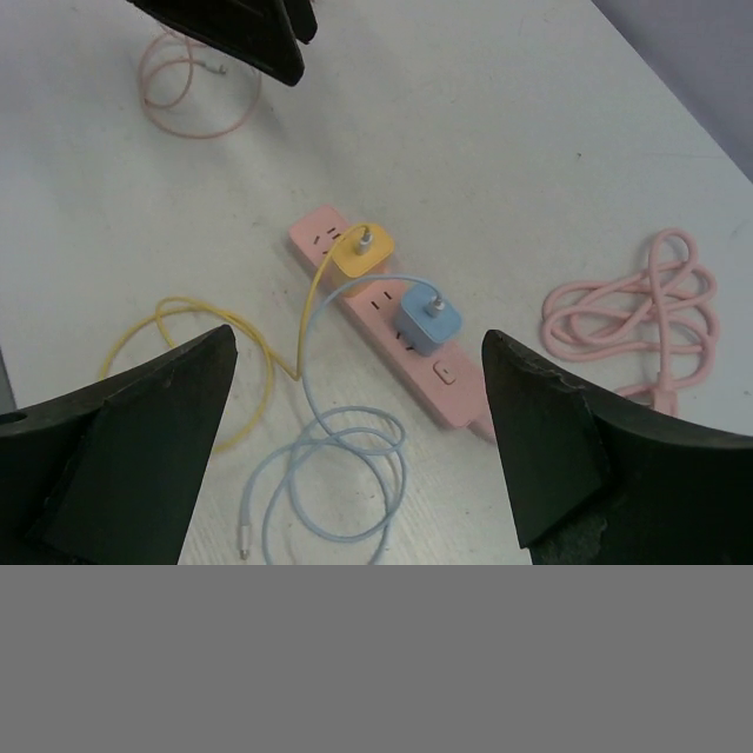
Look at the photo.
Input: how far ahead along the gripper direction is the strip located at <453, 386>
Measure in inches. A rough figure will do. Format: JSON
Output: {"value_in": 3}
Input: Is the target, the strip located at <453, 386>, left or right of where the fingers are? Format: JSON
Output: {"value": "right"}
